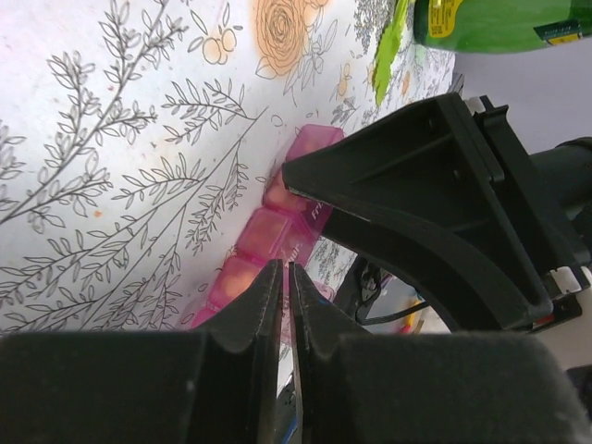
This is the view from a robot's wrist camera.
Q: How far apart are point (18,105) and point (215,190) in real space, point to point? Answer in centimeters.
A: Around 7.9 cm, point to point.
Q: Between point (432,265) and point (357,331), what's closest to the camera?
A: Point (357,331) sits closer.
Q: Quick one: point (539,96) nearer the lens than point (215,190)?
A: nope
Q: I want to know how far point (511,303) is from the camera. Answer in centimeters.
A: Roughly 12.0 cm.
